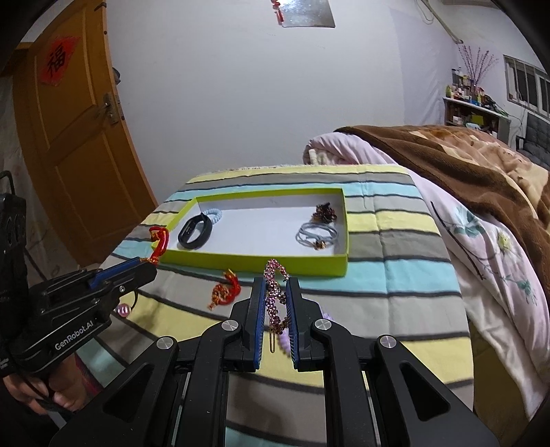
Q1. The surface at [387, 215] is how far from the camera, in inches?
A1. approx. 11.3 inches

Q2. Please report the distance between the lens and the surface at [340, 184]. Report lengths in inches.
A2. approx. 15.4 inches

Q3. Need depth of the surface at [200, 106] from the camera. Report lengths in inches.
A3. approx. 43.6 inches

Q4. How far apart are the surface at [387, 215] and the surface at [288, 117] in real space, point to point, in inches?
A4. approx. 48.1 inches

